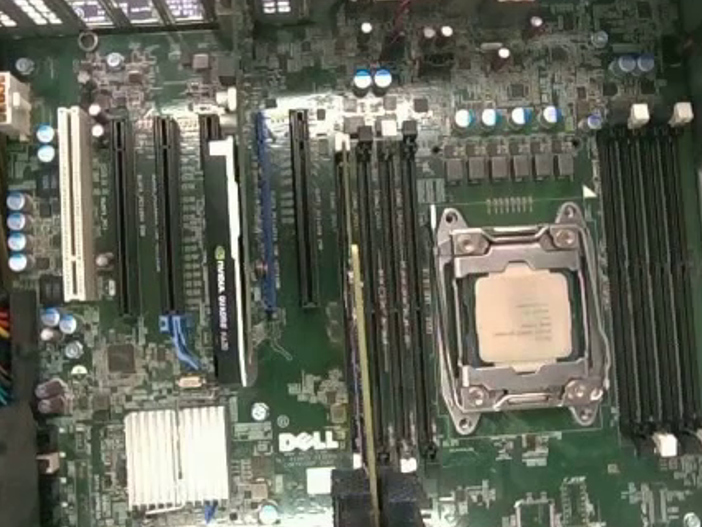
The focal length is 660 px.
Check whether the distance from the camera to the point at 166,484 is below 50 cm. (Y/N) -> Y
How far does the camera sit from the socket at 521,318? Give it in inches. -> 12 in
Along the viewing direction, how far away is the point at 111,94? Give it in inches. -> 12 in
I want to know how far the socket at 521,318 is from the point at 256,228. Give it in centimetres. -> 13 cm
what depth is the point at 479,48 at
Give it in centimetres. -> 31 cm
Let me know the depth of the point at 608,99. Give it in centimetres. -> 31 cm
